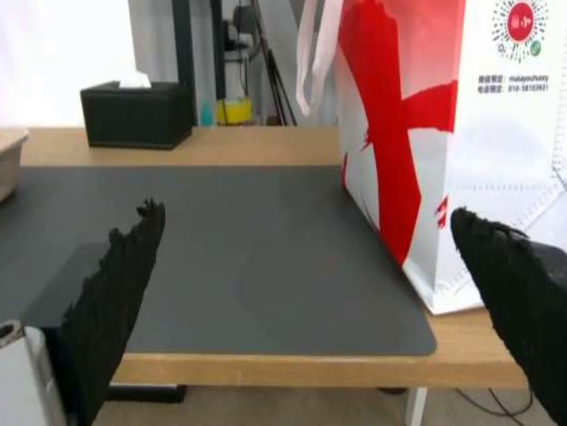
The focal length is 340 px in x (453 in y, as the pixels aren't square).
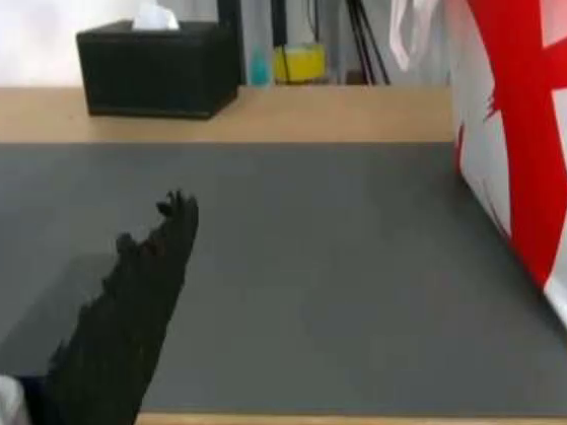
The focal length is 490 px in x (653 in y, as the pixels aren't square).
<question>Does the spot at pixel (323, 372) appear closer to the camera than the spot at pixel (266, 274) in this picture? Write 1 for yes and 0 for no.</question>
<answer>1</answer>
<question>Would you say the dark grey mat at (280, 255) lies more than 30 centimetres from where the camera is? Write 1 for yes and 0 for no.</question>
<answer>1</answer>
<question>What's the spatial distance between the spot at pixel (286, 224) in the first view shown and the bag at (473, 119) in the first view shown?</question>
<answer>approx. 25.3 centimetres</answer>
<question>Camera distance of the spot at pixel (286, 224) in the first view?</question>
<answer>approx. 46.9 centimetres</answer>
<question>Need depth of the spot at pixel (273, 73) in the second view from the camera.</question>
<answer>approx. 113.8 centimetres</answer>
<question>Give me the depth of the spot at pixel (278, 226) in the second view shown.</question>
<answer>approx. 48.2 centimetres</answer>
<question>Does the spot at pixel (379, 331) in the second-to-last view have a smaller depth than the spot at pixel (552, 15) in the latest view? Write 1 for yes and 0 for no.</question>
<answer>0</answer>
